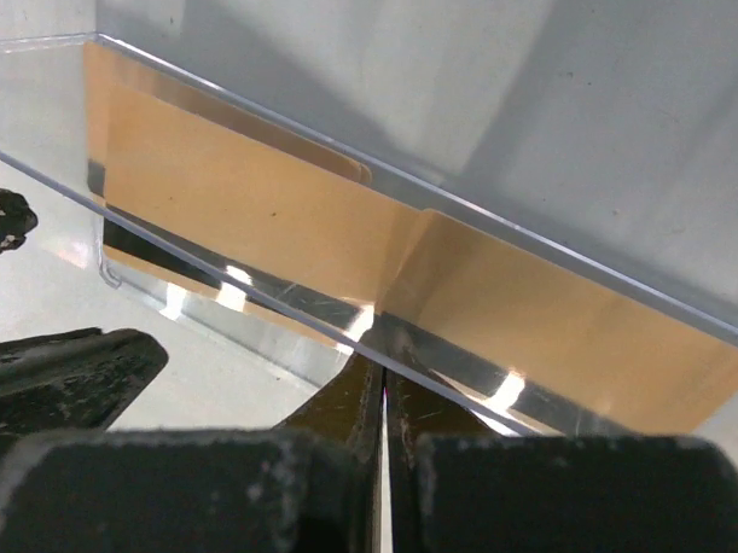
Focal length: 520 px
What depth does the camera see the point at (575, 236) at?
4.8in

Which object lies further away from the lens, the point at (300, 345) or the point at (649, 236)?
the point at (300, 345)

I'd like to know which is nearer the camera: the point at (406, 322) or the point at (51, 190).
the point at (406, 322)

